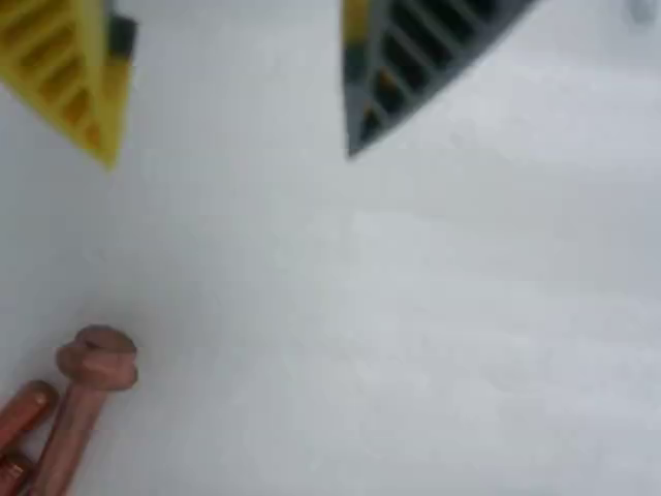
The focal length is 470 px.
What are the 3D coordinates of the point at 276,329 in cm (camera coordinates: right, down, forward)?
(-2.3, 4.6, 24.6)

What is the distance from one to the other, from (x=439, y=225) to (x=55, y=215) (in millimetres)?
213

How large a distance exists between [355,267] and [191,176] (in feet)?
0.35

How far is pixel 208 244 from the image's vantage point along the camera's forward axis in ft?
0.85

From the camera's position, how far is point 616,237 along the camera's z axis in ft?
0.81

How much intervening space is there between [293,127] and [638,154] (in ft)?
0.63

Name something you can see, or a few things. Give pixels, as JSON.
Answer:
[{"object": "bolts", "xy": [93, 361]}]

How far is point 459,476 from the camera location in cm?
22.5

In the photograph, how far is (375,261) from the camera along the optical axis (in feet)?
0.83

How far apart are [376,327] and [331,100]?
0.13 metres

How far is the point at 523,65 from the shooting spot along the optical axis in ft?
0.90

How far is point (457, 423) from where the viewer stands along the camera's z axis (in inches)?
9.08

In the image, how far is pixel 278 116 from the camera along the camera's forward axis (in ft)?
0.90

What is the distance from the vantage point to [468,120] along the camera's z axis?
0.27m

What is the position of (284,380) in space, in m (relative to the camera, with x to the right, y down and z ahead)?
(-0.018, 0.071, 0.240)
